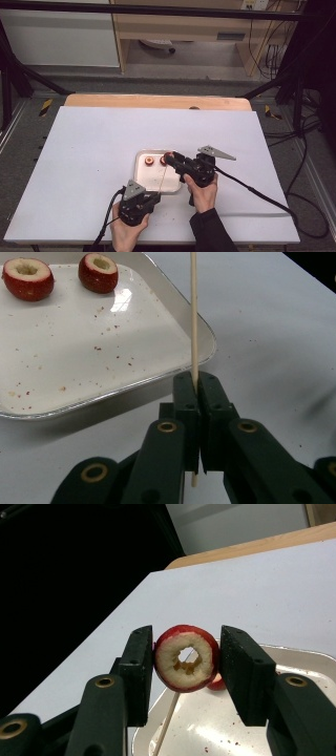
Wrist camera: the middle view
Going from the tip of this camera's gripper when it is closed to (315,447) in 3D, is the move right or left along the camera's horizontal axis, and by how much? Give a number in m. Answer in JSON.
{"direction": "right", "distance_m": 0.096}

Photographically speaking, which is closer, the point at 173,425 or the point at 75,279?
the point at 173,425

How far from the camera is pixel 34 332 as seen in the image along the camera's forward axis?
14.5cm

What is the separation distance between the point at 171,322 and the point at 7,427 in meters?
0.135

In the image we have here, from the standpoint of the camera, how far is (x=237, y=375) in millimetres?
184

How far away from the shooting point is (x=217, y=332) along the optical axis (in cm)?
21.0

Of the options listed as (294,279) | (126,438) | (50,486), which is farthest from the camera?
(294,279)

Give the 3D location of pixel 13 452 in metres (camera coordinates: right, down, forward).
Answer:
(-0.072, 0.035, 0.106)

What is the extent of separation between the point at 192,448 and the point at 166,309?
0.494 ft

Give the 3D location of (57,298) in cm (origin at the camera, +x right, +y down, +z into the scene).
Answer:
(-8.2, -5.9, 16.8)

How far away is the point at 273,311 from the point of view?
0.268 m

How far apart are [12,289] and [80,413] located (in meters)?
0.095

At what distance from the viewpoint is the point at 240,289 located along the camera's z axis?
0.905 feet

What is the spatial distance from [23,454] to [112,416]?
4.6 cm

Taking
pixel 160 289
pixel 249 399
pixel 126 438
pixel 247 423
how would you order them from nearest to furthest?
pixel 247 423
pixel 126 438
pixel 249 399
pixel 160 289

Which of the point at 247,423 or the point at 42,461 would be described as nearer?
the point at 247,423

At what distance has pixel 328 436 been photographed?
0.568 feet

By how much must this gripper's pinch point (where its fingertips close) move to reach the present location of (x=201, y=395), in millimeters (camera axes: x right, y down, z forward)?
(2, -1, -27)

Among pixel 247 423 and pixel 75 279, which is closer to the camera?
pixel 247 423

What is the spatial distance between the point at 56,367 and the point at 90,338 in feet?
0.104

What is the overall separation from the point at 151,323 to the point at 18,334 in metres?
0.092

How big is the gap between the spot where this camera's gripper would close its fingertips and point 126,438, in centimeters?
4.4

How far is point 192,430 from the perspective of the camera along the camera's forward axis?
76 millimetres

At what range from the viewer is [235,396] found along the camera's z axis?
0.169 metres

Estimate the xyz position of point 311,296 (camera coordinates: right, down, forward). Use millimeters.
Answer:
(210, -119, 330)

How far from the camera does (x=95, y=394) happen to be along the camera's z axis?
0.133 m

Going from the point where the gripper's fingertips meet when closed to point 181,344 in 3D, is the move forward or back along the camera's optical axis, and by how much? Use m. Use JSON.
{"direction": "forward", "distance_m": 0.067}
